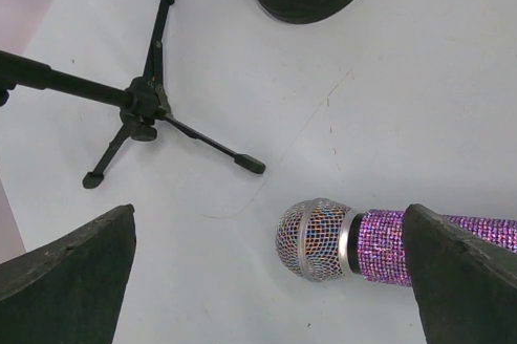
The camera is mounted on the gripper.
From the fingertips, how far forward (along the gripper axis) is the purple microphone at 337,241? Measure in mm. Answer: 43
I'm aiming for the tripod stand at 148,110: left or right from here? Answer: left
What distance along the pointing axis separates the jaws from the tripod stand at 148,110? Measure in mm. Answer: 184
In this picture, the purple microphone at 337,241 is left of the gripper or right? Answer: right
